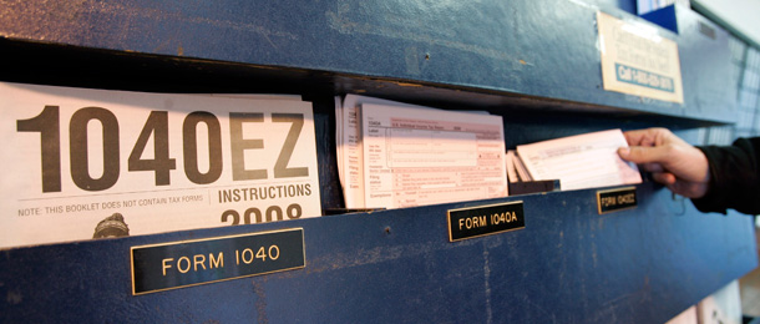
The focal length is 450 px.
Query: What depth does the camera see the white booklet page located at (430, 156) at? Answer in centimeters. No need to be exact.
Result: Roughly 65 centimeters from the viewpoint.
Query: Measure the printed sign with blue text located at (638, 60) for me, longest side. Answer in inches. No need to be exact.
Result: It measures roughly 9 inches.
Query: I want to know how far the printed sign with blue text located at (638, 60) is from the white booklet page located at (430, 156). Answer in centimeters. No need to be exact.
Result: It comes to 54 centimeters.
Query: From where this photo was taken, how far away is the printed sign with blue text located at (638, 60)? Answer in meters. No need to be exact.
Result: Maybe 0.90 meters.
